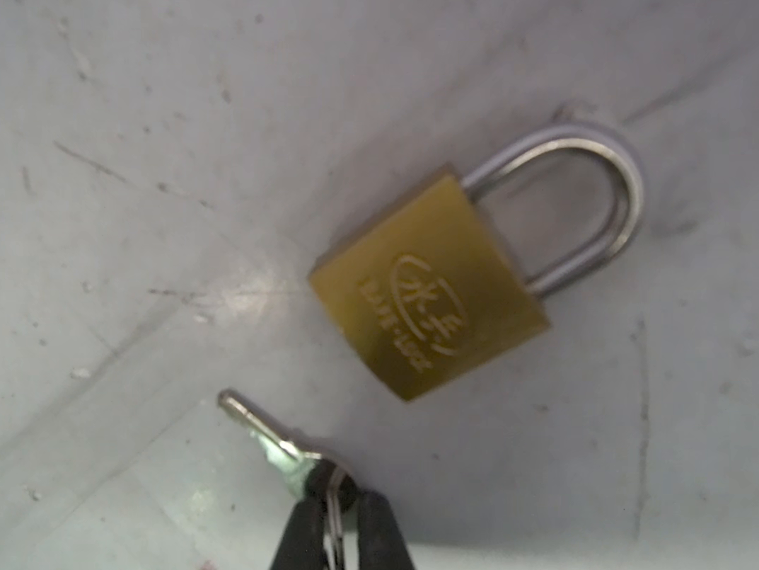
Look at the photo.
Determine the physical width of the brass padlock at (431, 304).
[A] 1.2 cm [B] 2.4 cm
[B] 2.4 cm

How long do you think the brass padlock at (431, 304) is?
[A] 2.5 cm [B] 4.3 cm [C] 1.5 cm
[B] 4.3 cm

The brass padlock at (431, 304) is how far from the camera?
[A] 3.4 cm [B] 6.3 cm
[B] 6.3 cm

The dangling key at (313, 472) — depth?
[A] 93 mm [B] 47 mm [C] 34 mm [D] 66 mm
[A] 93 mm

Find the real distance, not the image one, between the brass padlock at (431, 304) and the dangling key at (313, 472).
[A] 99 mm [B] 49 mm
[B] 49 mm

